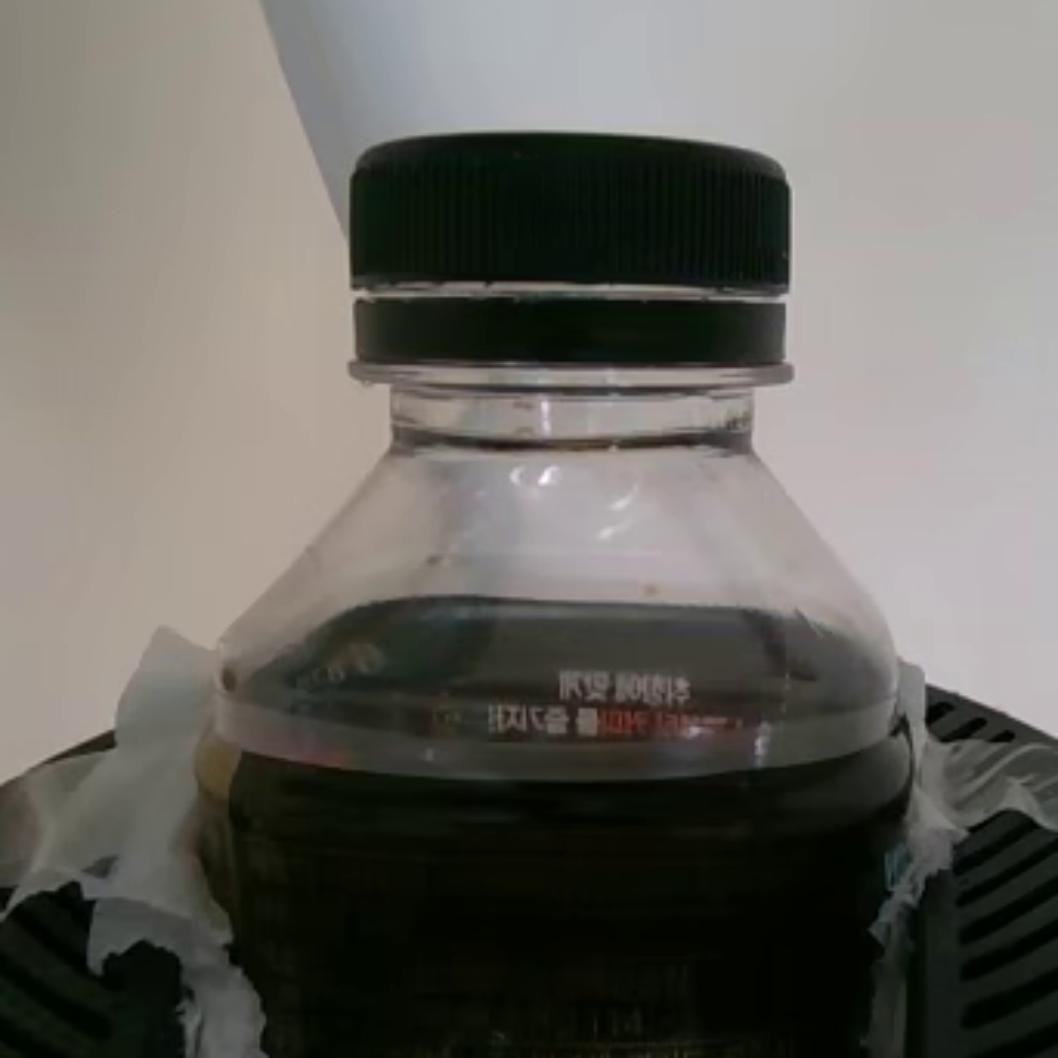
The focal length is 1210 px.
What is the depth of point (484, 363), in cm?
9.6
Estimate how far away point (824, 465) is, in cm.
63.7
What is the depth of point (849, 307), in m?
0.54
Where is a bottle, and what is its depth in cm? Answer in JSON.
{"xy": [558, 756], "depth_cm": 8.7}
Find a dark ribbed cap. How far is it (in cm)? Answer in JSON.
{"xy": [502, 205], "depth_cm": 9.2}
